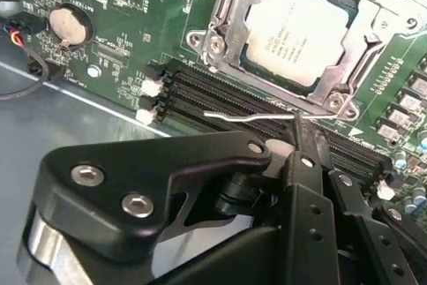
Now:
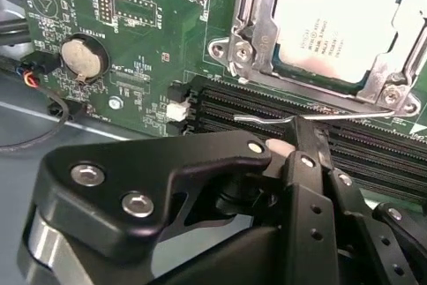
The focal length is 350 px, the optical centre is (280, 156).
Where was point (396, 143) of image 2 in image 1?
[336, 142]
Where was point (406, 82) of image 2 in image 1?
[348, 92]
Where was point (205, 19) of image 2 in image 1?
[187, 12]
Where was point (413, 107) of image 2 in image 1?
[353, 113]
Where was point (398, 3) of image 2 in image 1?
[347, 27]
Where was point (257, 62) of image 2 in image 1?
[227, 55]
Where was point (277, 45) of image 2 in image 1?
[246, 44]
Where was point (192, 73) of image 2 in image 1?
[169, 56]
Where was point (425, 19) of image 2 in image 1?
[368, 44]
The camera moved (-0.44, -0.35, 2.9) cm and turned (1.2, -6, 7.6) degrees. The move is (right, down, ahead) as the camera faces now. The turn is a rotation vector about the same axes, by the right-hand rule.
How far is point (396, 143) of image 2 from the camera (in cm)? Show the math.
In image 1: (336, 142)
Lens distortion: small
Without the rotation = (336, 142) rotated by (-1.2, 6, -7.6) degrees = (372, 139)
Disparity in x = 372 - 396 = -24 px
Pixels from centre = 372 - 280 = 92 px
Depth = (focal length * move right - pixels from centre * move ahead) / disparity = (350 * (-0.44) - 92 * 2.9) / (-24) = (-154 - 266.8) / (-24) = -420.8 / (-24) = 17.5 cm
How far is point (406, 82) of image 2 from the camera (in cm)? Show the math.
In image 1: (348, 92)
Lens distortion: small
Without the rotation = (348, 92) rotated by (-1.2, 6, -7.6) degrees = (378, 87)
Disparity in x = 378 - 406 = -28 px
Pixels from centre = 378 - 280 = 98 px
Depth = (focal length * move right - pixels from centre * move ahead) / disparity = (350 * (-0.44) - 98 * 2.9) / (-28) = (-154 - 284.2) / (-28) = -438.2 / (-28) = 15.7 cm
